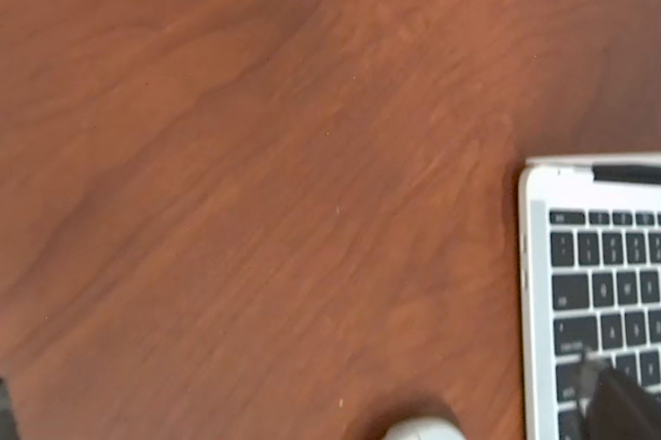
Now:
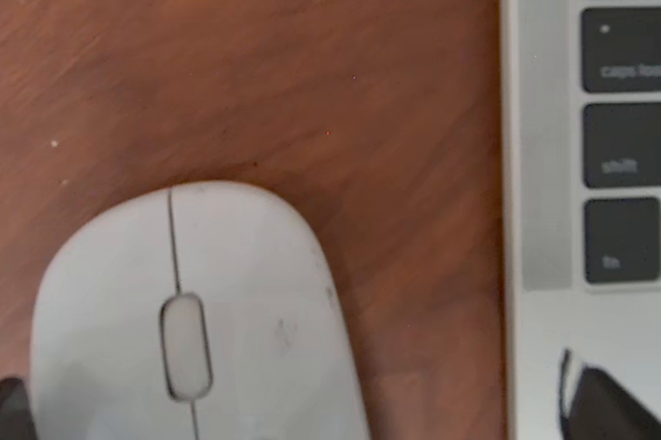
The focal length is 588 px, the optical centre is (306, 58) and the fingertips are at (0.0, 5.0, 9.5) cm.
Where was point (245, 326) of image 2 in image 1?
out of view
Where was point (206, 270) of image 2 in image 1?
out of view
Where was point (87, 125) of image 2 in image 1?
[356, 390]
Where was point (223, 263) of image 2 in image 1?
out of view
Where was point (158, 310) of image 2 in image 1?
out of view
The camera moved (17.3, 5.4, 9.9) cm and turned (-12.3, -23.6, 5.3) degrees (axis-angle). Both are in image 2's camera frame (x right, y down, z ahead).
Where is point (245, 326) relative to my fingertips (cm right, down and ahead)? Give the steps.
In image 1: out of view, so can't triangulate
Depth ≈ 10.7 cm
Right of the camera ≈ -1.1 cm
Down from the camera ≈ 4.5 cm
From the fingertips = (right, down, depth) - fingertips = (-1.1, 4.5, 10.7) - (0.0, 5.0, 9.5) = (-1.1, -0.5, 1.2) cm
Would closing now pinch that exact spot? maybe
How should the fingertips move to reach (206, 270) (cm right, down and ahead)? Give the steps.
In image 1: out of view, so can't triangulate
Depth ≈ 10.9 cm
Right of the camera ≈ -1.9 cm
Down from the camera ≈ 3.7 cm
From the fingertips = (right, down, depth) - fingertips = (-1.9, 3.7, 10.9) - (0.0, 5.0, 9.5) = (-1.9, -1.3, 1.4) cm
Would closing now pinch that exact spot? no
